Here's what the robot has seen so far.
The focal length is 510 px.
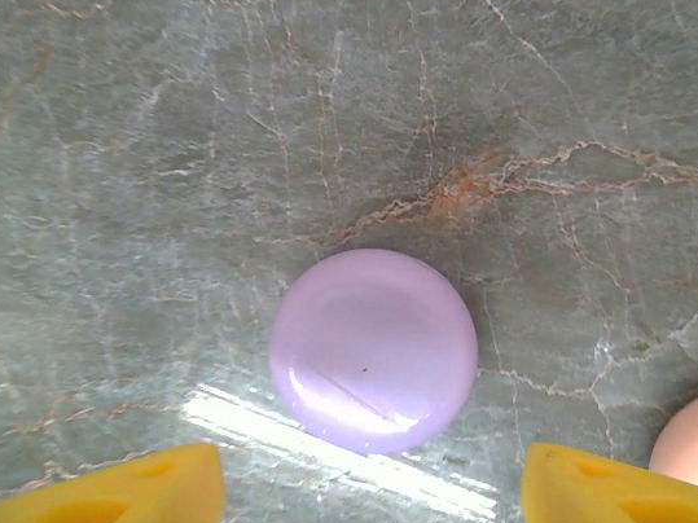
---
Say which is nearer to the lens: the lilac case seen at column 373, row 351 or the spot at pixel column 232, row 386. the lilac case seen at column 373, row 351
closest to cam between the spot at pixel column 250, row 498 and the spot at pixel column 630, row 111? the spot at pixel column 630, row 111
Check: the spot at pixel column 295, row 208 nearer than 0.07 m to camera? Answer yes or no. no
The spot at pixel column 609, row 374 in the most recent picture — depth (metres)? 0.122 m
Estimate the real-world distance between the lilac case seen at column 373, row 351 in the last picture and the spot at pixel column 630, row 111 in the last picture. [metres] 0.078 m
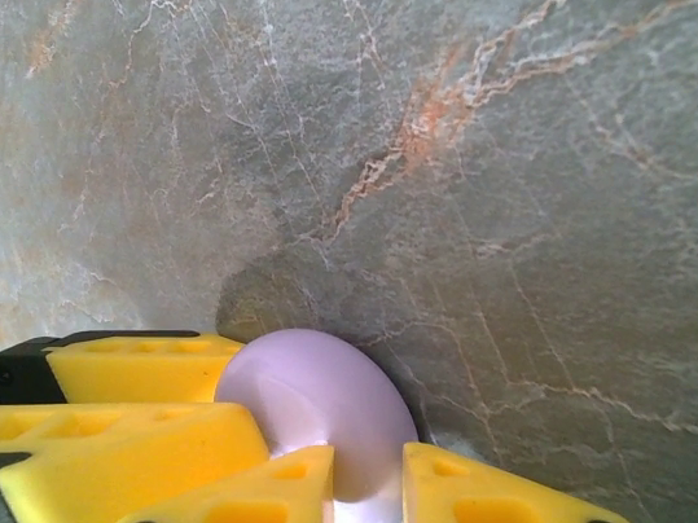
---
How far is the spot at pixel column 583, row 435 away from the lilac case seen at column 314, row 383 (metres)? 0.047 m
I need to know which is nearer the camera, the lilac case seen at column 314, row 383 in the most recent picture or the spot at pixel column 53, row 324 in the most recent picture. the lilac case seen at column 314, row 383 in the most recent picture
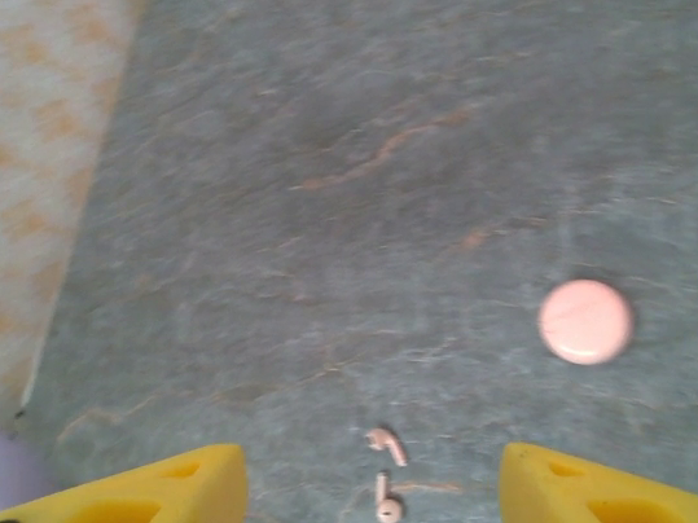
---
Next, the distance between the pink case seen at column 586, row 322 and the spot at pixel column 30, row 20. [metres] 0.752 m
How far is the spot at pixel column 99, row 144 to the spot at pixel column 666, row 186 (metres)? 0.740 m
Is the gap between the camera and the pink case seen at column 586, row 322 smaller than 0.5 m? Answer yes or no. yes
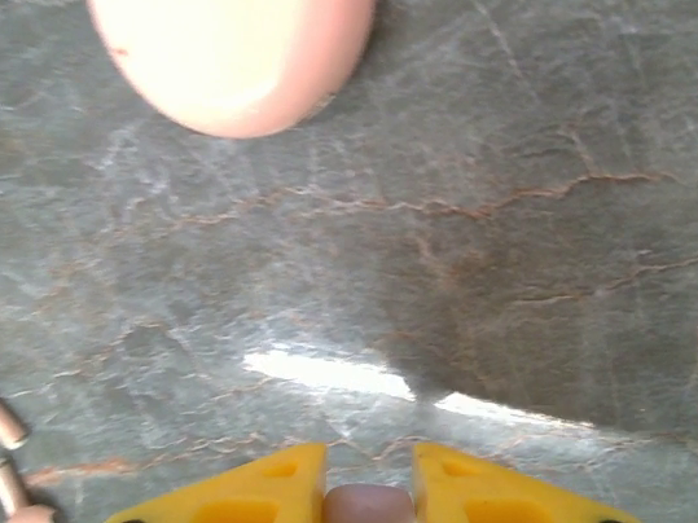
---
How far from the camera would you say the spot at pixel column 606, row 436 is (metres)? 0.097 m
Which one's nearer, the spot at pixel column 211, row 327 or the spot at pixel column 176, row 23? the spot at pixel column 176, row 23
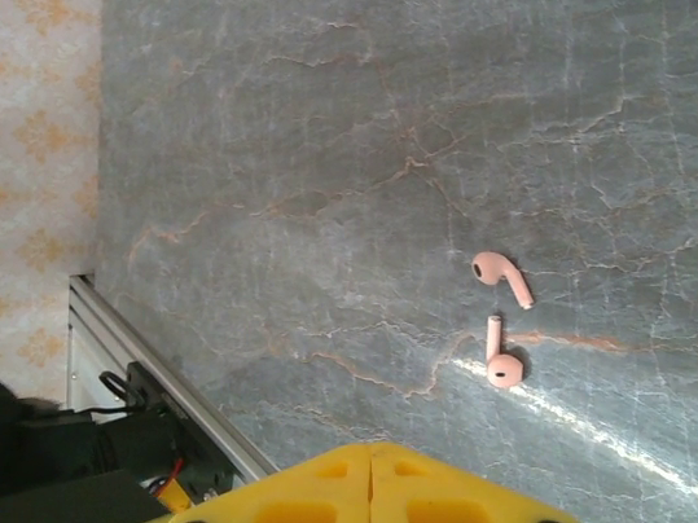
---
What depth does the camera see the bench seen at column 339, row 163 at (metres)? 0.305 m
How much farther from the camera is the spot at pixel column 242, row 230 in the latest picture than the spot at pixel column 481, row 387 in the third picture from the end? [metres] 0.057 m
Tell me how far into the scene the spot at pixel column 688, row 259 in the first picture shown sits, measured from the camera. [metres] 0.113 m
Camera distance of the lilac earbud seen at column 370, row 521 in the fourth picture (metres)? 0.087 m
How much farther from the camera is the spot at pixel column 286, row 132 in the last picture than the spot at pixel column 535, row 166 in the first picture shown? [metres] 0.222 m
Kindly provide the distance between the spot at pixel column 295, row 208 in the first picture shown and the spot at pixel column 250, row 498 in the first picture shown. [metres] 0.087 m
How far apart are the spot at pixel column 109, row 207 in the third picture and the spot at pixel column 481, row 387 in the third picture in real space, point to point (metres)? 0.516 m
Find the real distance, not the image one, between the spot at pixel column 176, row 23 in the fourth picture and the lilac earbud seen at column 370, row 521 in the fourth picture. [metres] 0.089 m
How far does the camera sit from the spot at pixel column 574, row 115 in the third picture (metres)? 0.335 m
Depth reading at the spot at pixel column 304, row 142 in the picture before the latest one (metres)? 0.102 m
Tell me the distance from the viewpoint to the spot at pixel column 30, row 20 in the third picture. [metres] 0.671 m
